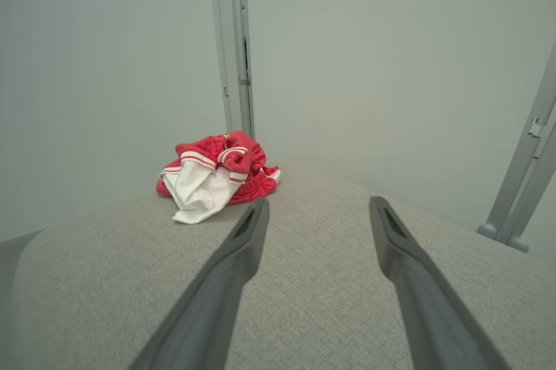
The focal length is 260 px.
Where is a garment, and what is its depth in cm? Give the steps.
Location: (217, 176)
Endpoints: (162, 194), (264, 153)
Span in pixels = sqrt((264 - 162)**2 + (194 - 153)**2) = 110 px
Physical span ~ 19.2 cm
Depth = focal length * physical span / span in pixels = 260 * 19.2 / 110 = 45.4 cm
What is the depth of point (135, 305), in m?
0.25
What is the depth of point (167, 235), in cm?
34.6
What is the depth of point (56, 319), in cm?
24.6
